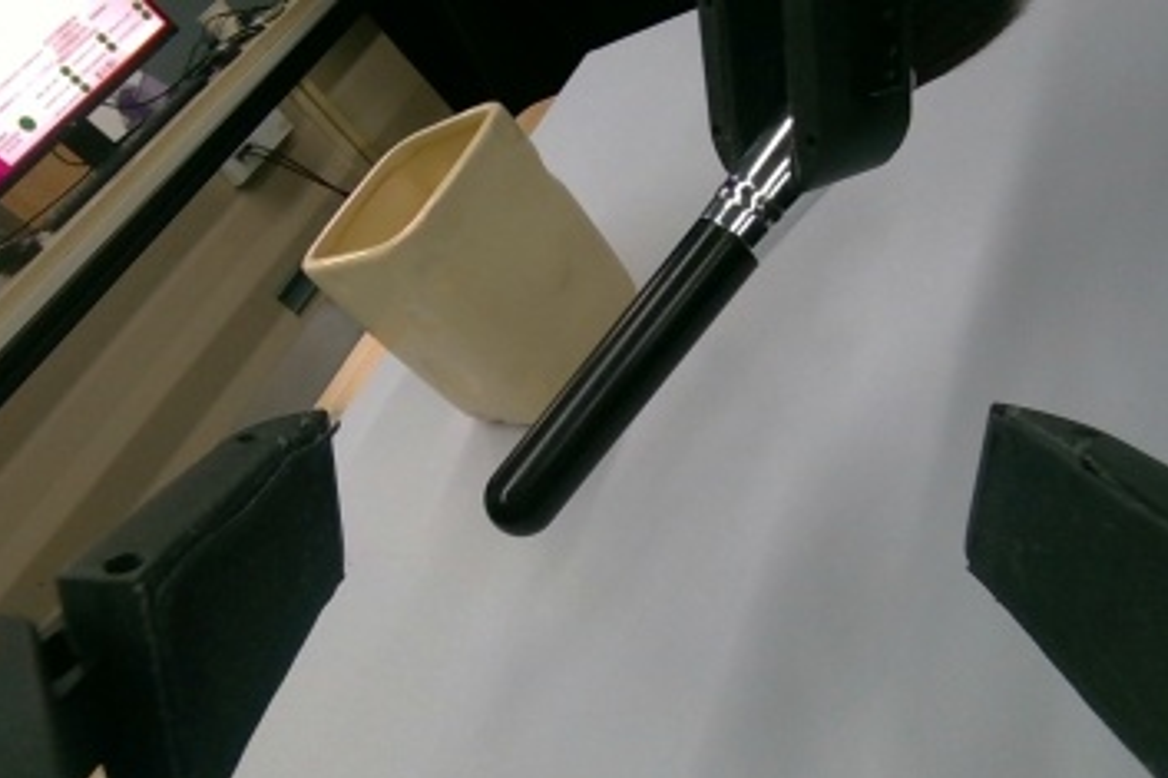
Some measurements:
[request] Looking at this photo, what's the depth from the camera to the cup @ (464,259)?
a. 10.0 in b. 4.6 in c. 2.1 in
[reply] a. 10.0 in
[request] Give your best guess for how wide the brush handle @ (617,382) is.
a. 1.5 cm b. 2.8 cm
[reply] a. 1.5 cm
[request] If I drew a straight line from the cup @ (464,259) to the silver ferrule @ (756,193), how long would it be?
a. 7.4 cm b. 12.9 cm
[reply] b. 12.9 cm
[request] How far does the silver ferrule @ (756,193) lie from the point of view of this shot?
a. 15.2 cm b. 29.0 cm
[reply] a. 15.2 cm
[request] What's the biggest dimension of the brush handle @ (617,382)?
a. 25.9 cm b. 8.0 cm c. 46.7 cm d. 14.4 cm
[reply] b. 8.0 cm
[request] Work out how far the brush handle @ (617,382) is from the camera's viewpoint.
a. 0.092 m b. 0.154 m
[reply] b. 0.154 m
